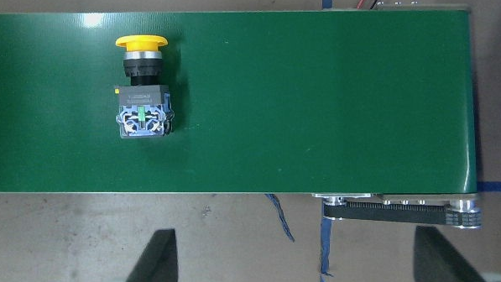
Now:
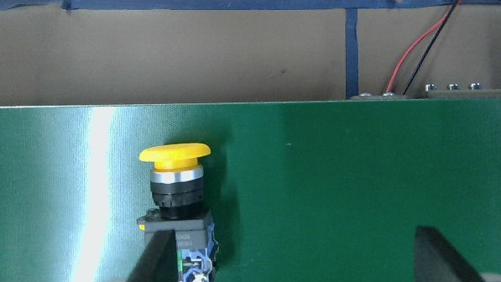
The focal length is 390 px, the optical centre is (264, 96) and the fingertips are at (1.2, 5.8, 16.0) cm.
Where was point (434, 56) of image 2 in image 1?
out of view
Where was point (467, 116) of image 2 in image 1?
[407, 23]
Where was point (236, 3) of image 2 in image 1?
out of view
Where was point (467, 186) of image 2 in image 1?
[402, 75]
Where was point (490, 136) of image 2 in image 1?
[425, 38]
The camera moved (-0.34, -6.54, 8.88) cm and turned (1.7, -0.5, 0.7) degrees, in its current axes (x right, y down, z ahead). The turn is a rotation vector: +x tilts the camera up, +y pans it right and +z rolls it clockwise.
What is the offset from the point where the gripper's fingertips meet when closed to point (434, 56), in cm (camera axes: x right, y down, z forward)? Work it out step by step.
Same point in image 1: out of view, so can't triangulate
Depth ≈ 31.4 cm
Right of the camera = (x − centre x) × depth ÷ focal length = (434 − 264) × 31.4 ÷ 390 = 13.7 cm
Down from the camera = (y − centre y) × depth ÷ focal length = (56 − 96) × 31.4 ÷ 390 = -3.2 cm
Offset = (right, down, depth) − fingertips = (13.7, -3.2, 31.4) − (1.2, 5.8, 16.0) = (12.5, -9.0, 15.4) cm
Between the fingers? no
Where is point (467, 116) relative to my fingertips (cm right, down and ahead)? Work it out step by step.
Same point in image 1: (407, 23)
Lens distortion: small
With the camera's turn undone = (407, 23) rotated by (-1.7, 0.5, -0.7) degrees = (409, 33)
Disparity in y = 33 − 116 = -83 px
Pixels from centre = 33 − 96 = -63 px
Depth = (focal length × move down − pixels from centre × move ahead) ÷ disparity = (390 × (-6.54) − (-63) × 8.88) ÷ (-83) = (-2550.6 − (-559.44)) ÷ (-83) = -1991.16 ÷ (-83) = 24.0 cm
Right of the camera = (x − centre x) × depth ÷ focal length = (467 − 264) × 24.0 ÷ 390 = 12.5 cm
Down from the camera = (y − centre y) × depth ÷ focal length = (116 − 96) × 24.0 ÷ 390 = 1.2 cm
Offset = (right, down, depth) − fingertips = (12.5, 1.2, 24.0) − (1.2, 5.8, 16.0) = (11.3, -4.6, 8.0) cm
Between the fingers? no
